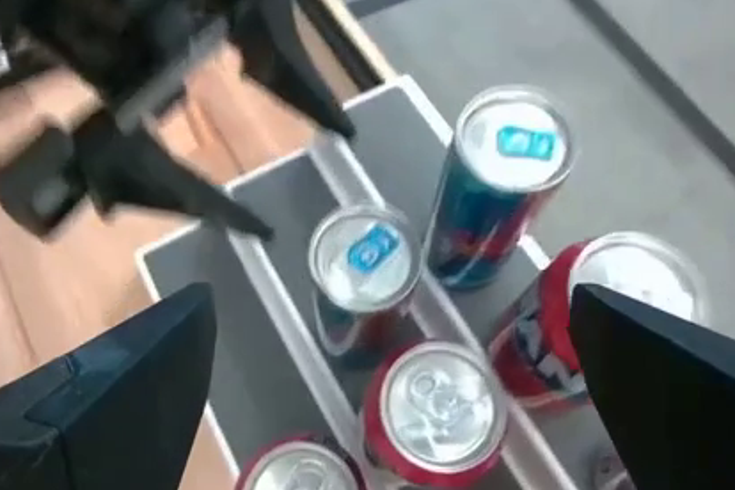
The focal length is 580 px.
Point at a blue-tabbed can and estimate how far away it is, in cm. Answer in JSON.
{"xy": [363, 244], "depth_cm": 26.6}
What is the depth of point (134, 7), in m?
0.22
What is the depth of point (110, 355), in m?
0.07
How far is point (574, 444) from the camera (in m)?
0.32
